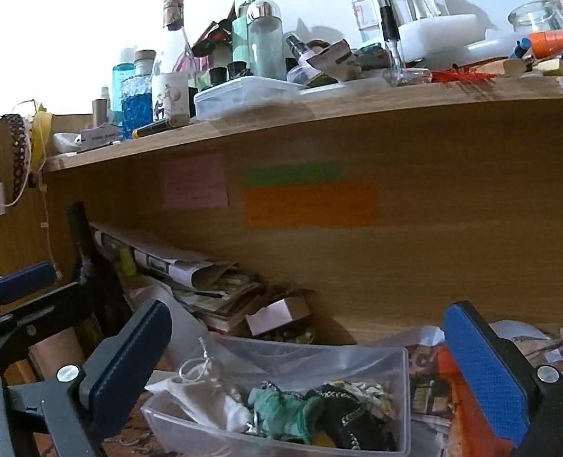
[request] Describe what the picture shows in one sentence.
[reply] A gripper with blue-padded fingers faces a clear plastic bin of fabric items in front of a wooden panel, with stacked papers beside it and a cluttered shelf of bottles and containers above.
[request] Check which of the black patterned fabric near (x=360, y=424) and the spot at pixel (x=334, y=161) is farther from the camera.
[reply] The spot at pixel (x=334, y=161).
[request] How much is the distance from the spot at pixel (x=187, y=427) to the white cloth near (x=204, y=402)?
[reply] 3 cm.
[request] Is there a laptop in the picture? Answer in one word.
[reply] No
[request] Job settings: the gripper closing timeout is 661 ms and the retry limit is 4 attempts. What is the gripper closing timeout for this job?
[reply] The gripper closing timeout is 661 ms.
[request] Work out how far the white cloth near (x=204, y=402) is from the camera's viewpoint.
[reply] 28 cm.
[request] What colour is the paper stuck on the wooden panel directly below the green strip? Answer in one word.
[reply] Orange
